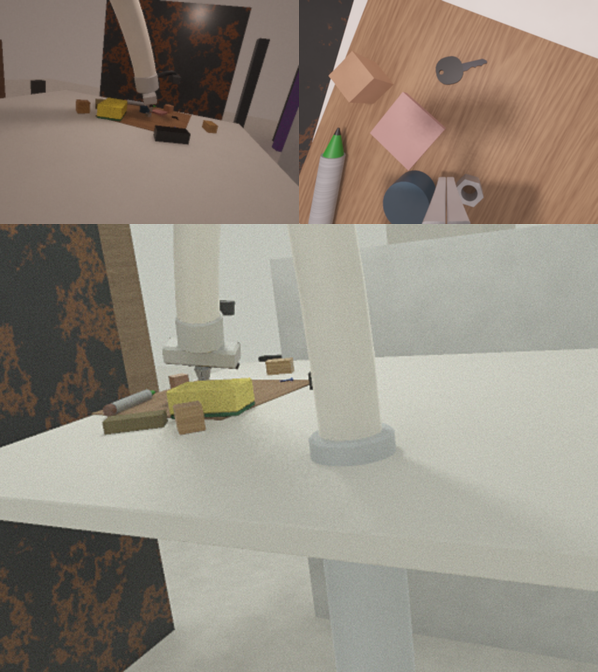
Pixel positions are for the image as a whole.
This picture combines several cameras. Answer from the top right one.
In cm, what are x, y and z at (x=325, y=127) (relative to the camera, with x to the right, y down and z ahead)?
(-12.2, 1.5, 14.3)

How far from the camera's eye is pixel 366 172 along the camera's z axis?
0.449 ft

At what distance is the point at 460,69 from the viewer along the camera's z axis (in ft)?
0.387

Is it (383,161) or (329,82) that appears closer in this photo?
(383,161)

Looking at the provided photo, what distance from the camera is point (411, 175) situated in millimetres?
119

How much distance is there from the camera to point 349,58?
10.7 cm

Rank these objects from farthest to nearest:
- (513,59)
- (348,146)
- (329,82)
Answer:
1. (329,82)
2. (348,146)
3. (513,59)

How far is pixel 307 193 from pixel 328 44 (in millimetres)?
487

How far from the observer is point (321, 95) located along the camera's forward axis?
0.494 metres

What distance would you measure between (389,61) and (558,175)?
0.169 meters

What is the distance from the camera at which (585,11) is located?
10.8cm

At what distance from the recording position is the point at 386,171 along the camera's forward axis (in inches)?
5.25

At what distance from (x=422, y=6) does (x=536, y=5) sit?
0.092 meters

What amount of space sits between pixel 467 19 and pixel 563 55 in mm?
79

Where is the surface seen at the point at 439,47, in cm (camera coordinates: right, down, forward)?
(-0.8, -5.5, 12.3)

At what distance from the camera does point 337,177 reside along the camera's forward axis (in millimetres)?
130

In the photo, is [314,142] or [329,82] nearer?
[314,142]
